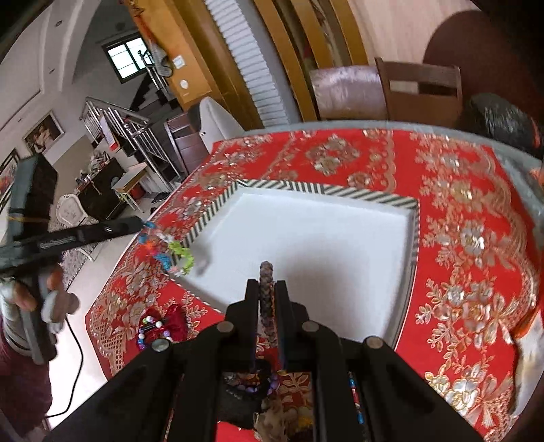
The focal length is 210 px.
Q1. Nearer to camera: the spot at pixel <329, 122>, or the spot at pixel <251, 99>? Use a full sentence.
A1. Of the spot at pixel <329, 122> and the spot at pixel <251, 99>, the lower depth value goes to the spot at pixel <329, 122>.

Q2. What's the length of the vector from the spot at pixel <352, 354> to the spot at pixel <337, 167>? Use a full sentence.
A2. Between the spot at pixel <352, 354> and the spot at pixel <337, 167>, the distance is 15.0 inches.

Q3. Depth estimate for the spot at pixel <108, 241>, please. Use a full sentence.
A3. Along the camera's viewing axis, the spot at pixel <108, 241> is 96.9 inches out.

Q4. is the spot at pixel <184, 105> behind the spot at pixel <352, 354> depth-wise
(Y/N)
A4. Y.

Q5. distance camera the spot at pixel <192, 389>
Use a full sentence.
A5. Measured from the camera, the spot at pixel <192, 389> is 1.9 inches away.

Q6. From where this photo was taken, how far away is the spot at pixel <337, 167>? Use a full sentence.
A6. In this image, the depth of the spot at pixel <337, 167> is roughly 15.1 inches.

Q7. How much distance lies between the spot at pixel <184, 105> and the spot at pixel <108, 241>, point to point? Use a full sentence.
A7. The straight-line distance between the spot at pixel <184, 105> and the spot at pixel <108, 241> is 93.9 inches.

